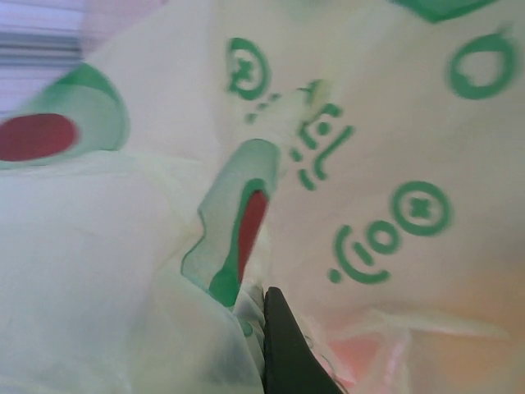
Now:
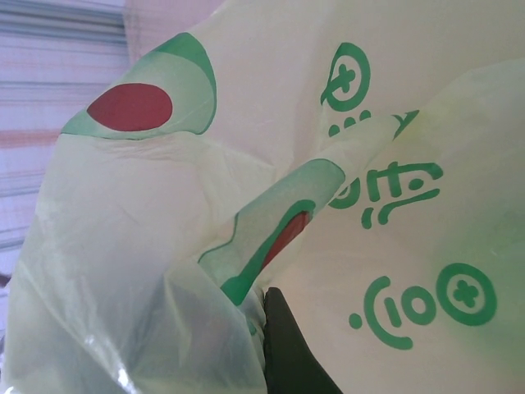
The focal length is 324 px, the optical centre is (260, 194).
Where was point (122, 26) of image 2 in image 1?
[78, 49]
